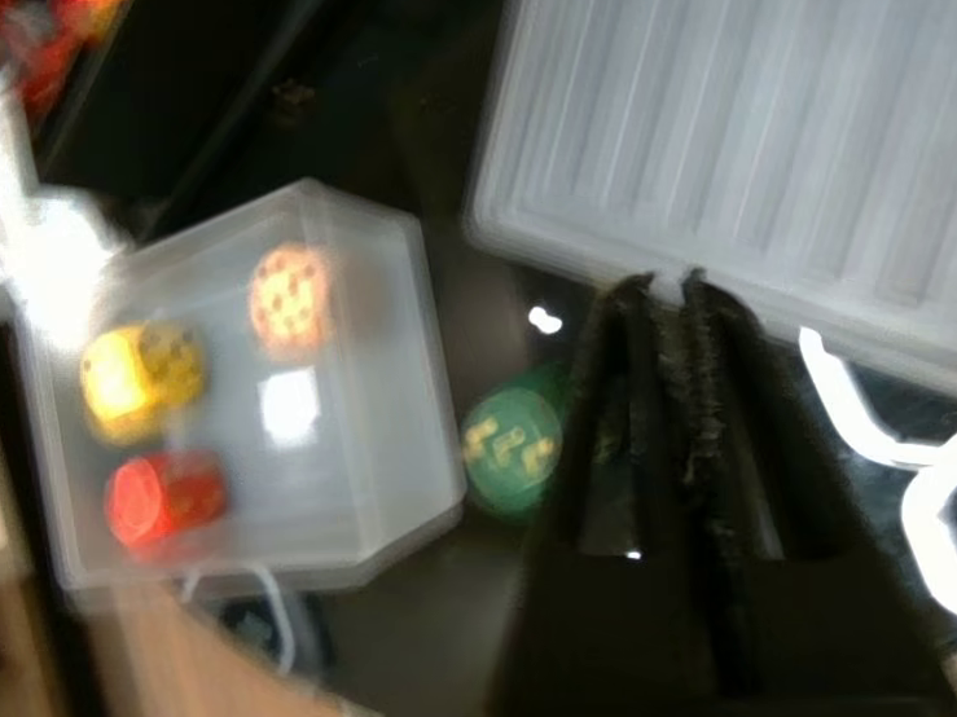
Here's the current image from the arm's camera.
the way the yellow die at x=139, y=364 has to move sideways to be horizontally centred in the shot: right.
In this shot, the vertical image direction of the red die at x=167, y=496 with respect to the yellow die at x=139, y=364 is down.
The direction the red die at x=167, y=496 must move sideways to be horizontally centred in the image is right.
